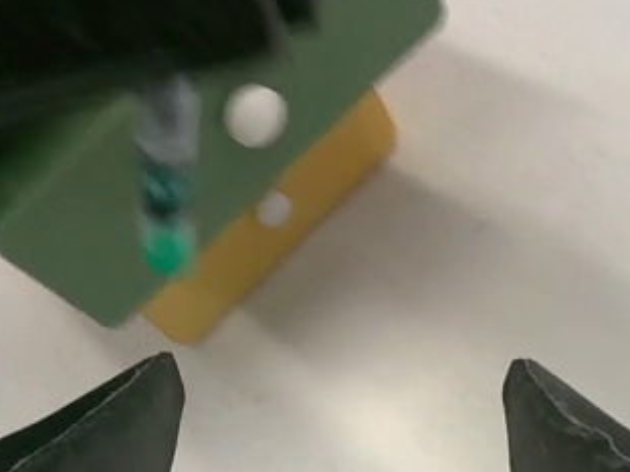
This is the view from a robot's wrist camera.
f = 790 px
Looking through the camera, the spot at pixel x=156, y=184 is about 15 centimetres away.
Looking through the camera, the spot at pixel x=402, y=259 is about 45 centimetres away.
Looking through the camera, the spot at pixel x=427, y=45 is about 55 centimetres away.
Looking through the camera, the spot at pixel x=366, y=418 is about 40 centimetres away.
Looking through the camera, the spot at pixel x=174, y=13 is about 11 centimetres away.
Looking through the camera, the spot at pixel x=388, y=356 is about 41 centimetres away.
